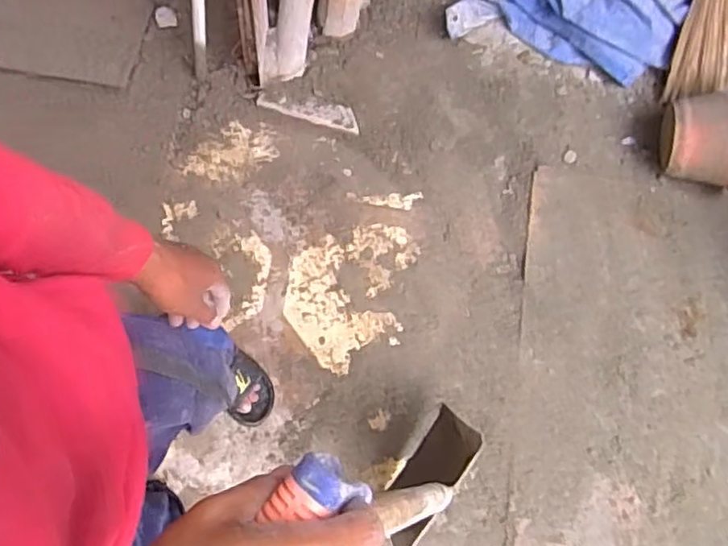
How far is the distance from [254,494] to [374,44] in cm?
134.1

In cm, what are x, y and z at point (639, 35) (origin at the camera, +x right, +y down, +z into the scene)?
(58.6, -50.6, 141.3)

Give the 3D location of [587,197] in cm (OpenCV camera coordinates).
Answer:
(48.0, -16.3, 142.2)

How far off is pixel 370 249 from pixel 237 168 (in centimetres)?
35.2

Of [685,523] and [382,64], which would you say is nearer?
[685,523]

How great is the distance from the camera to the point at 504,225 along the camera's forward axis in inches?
55.78

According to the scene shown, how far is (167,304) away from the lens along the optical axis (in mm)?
574

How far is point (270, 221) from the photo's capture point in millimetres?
1388

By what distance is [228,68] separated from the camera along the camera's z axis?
1.440m

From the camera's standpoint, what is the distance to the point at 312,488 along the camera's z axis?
1.094 ft

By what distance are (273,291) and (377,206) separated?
298mm

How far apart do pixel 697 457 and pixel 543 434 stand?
0.297m

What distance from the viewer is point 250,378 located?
1235 mm

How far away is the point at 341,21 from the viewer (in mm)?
1459

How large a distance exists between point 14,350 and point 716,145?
1.344 m

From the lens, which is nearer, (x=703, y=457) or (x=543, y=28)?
(x=703, y=457)

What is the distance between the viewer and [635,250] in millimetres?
1398

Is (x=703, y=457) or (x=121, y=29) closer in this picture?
(x=703, y=457)

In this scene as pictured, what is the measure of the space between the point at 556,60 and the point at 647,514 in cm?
98.5

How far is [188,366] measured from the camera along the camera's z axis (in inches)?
24.44

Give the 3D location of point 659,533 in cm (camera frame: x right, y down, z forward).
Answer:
(54.7, 48.5, 123.5)
